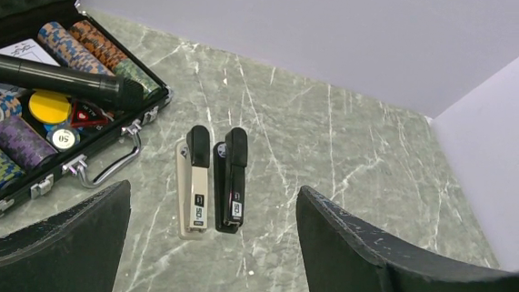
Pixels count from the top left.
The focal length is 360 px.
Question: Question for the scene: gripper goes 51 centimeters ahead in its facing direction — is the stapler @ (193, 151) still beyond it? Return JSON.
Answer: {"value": false}

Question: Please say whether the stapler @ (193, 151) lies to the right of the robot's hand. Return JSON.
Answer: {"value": false}

